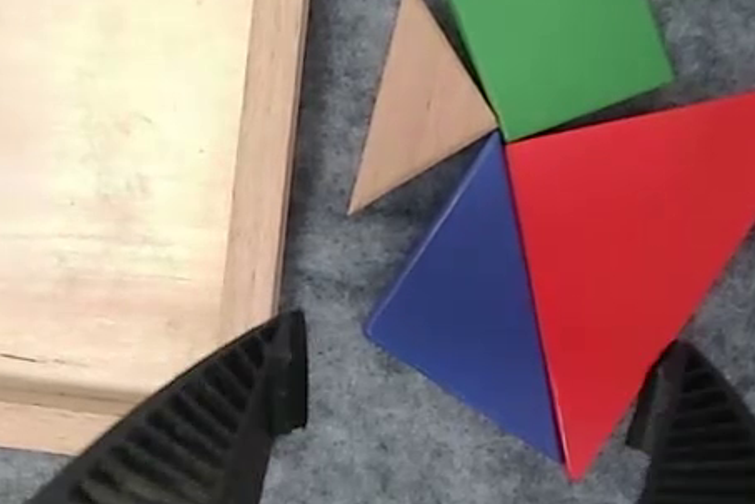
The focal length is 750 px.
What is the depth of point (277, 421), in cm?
11.9
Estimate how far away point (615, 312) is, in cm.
14.8
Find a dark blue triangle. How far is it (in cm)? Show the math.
Location: (479, 302)
Opposite edges: (365, 329), (532, 297)
Size in the image = √((532 - 365)² + (329 - 297)²) = 170 px
Real size ≈ 3.4 cm
Distance = focal length · real size / size in the image = 750 · 3.4 / 170 = 15.0 cm
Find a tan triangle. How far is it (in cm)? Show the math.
Location: (414, 110)
Opposite edges: (375, 96), (495, 126)
Size in the image = √((495 - 375)² + (126 - 96)²) = 124 px
Real size ≈ 2.5 cm
Distance = focal length · real size / size in the image = 750 · 2.5 / 124 = 15.1 cm
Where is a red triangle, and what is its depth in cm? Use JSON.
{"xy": [647, 236], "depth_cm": 14.8}
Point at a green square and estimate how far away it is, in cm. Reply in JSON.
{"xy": [555, 22], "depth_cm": 14.8}
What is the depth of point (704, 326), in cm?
15.6
